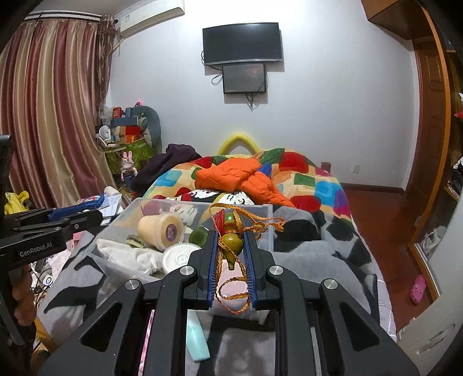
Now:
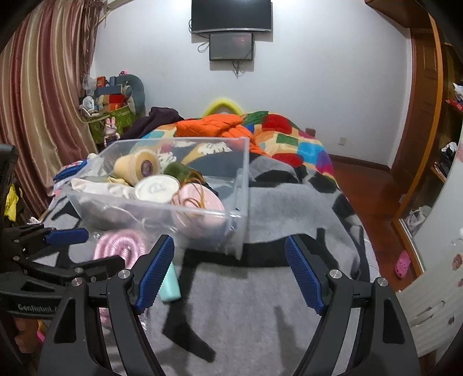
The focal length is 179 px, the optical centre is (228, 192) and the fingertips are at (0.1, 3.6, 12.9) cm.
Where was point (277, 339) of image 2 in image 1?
out of view
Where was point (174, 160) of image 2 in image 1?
[195, 213]
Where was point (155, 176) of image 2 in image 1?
[180, 244]
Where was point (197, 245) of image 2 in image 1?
[224, 312]
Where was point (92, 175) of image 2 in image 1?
[117, 236]
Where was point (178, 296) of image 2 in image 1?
[207, 356]
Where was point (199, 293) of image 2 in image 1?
[226, 355]
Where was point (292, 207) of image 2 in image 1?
[310, 270]
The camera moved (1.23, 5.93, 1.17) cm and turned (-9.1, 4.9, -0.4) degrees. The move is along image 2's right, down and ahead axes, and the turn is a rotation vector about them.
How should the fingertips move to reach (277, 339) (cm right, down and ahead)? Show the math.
Match in image 1: out of view, so can't triangulate
Depth by eye ≈ 11.9 cm
Right of the camera ≈ 4.6 cm
Down from the camera ≈ 13.7 cm
From the fingertips = (right, down, depth) - fingertips = (4.6, 13.7, 11.9) - (0.1, 3.6, 12.9) = (4.5, 10.1, -1.0) cm
If I closed now, would that point be between the fingertips? no
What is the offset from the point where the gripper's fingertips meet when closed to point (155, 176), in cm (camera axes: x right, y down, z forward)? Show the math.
Match in image 1: (180, 244)
Lens distortion: too large to triangulate
Depth by eye ≈ 23.9 cm
Right of the camera ≈ -10.3 cm
Down from the camera ≈ -2.2 cm
From the fingertips = (right, down, depth) - fingertips = (-10.3, -2.2, 23.9) - (0.1, 3.6, 12.9) = (-10.4, -5.8, 11.0) cm
If I closed now, would that point be between the fingertips? no
